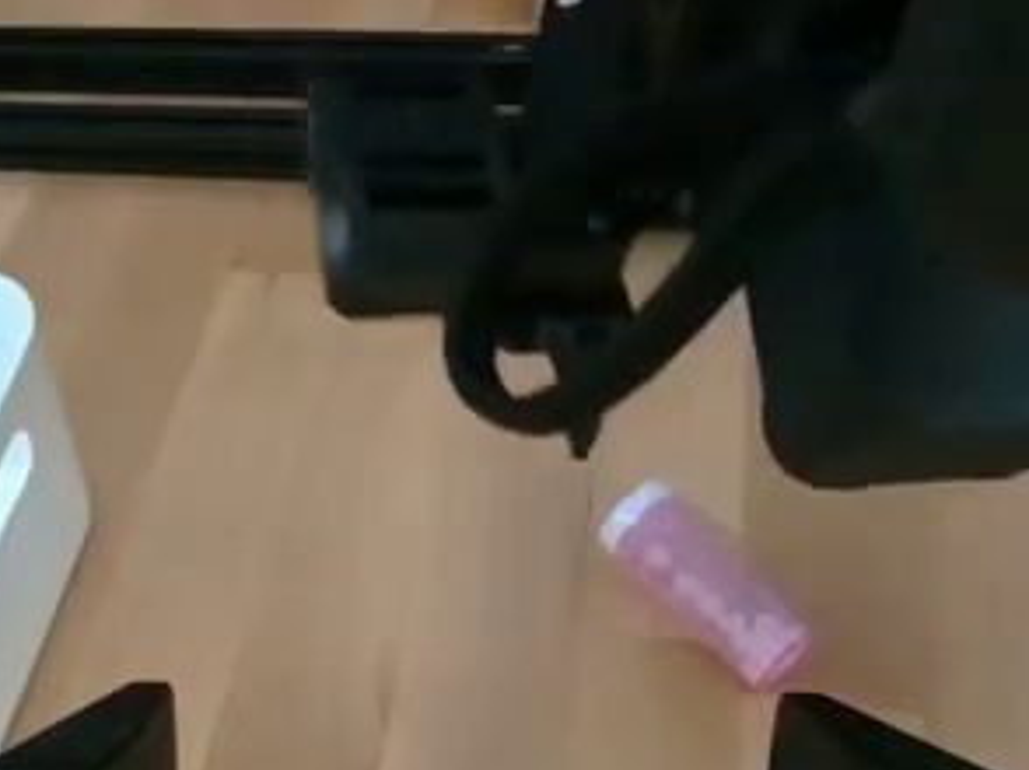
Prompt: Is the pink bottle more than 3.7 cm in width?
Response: no

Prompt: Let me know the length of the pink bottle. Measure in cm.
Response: about 6.6 cm

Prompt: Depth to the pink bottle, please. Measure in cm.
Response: about 31.8 cm

